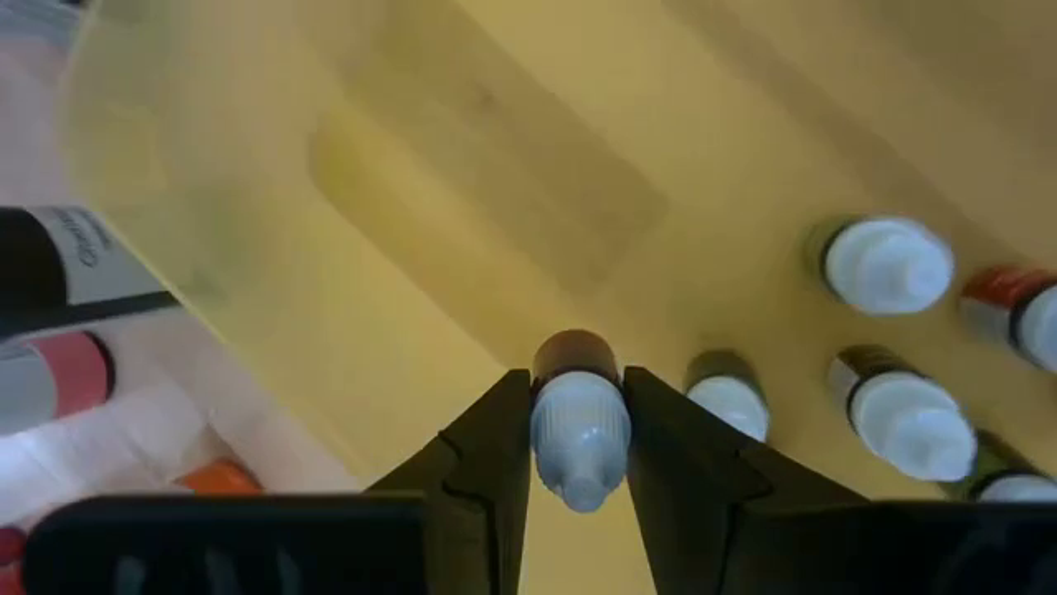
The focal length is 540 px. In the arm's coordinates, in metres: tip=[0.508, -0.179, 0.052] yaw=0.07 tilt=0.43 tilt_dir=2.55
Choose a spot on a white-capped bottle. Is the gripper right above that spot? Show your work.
White-capped bottle: at (912, 427)
Spot straight below the gripper: (582, 396)
Gap right in the picture ≈ 0.061 m
Gap up in the picture ≈ -0.003 m
Picture right, in the arm's axes = (cos(yaw), sin(yaw)) = (cos(0.07), sin(0.07)) = (0.998, 0.070)
Picture up, in the arm's axes = (-sin(yaw), cos(yaw)) = (-0.070, 0.998)
Move = gap right × picture right + gap up × picture up = 0.061 × (0.998, 0.070) + (-0.003) × (-0.070, 0.998) = (0.061, 0.001) m
Target = tip + move = (0.508, -0.179) + (0.061, 0.001) = (0.569, -0.178) m
Length of the move = √(0.061² + 0.001²) = 0.061 m
Lined up (within 0.02 m)? 0.061 ≥ 0.02, so no
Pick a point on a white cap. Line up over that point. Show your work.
White cap: at (582, 422)
Spot straight below the gripper: (582, 396)
Gap right in the picture ≈ 0.007 m
Gap up in the picture ≈ 0.003 m
Picture right, in the arm's axes = (cos(yaw), sin(yaw)) = (cos(0.07), sin(0.07)) = (0.998, 0.070)
Picture up, in the arm's axes = (-sin(yaw), cos(yaw)) = (-0.070, 0.998)
Move = gap right × picture right + gap up × picture up = 0.007 × (0.998, 0.070) + 0.003 × (-0.070, 0.998) = (0.007, 0.003) m
Target = tip + move = (0.508, -0.179) + (0.007, 0.003) = (0.515, -0.176) m
Length of the move = √(0.007² + 0.003²) = 0.008 m
Lined up already (within 0.02 m)? 0.008 < 0.02, so yes
